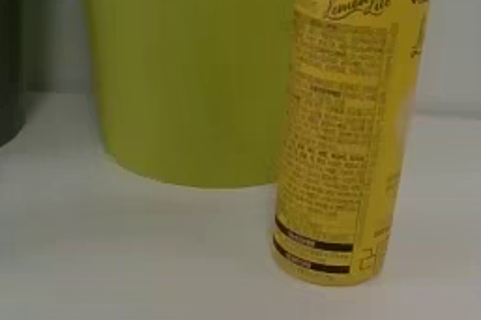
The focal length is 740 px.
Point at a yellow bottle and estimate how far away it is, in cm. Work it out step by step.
Position in the image: (360, 15)
Opposite edges: (293, 61), (416, 73)
Apparent size = sqrt((416 - 293)^2 + (73 - 61)^2) = 124 px
True size ≈ 5.8 cm
Depth = focal length * true size / apparent size = 740 * 5.8 / 124 = 34.6 cm
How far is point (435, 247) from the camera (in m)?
0.440
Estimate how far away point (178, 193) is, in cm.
47.7
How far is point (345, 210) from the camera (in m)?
0.368
